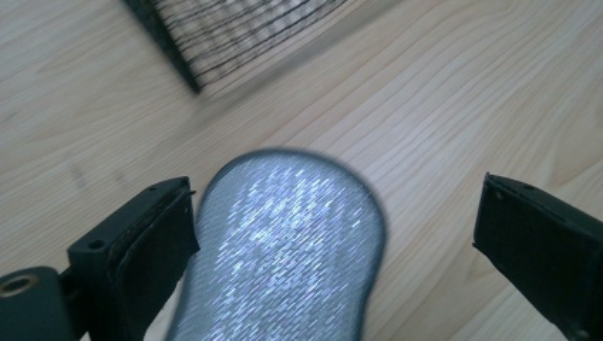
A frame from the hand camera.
### Judging from the image, how far is the spot at 205,172 from the spot at 361,326? I need it in cm. Return JSON.
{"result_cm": 12.2}

### Between the spot at 361,326 and the spot at 542,134, which is nearer the lens? Return JSON.
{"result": "spot at 361,326"}

### need distance the spot at 542,134 to the spot at 346,199
I need it in cm. Return JSON.
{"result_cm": 12.6}

### Can you tell me whether the spot at 279,73 or the spot at 346,199 is closer to the camera? Return JSON.
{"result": "spot at 346,199"}

### Check whether the distance from the camera to the spot at 205,172 is below 9 cm. Return JSON.
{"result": false}

### i need the depth for the spot at 306,152
I need it in cm. Return JSON.
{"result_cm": 18.8}

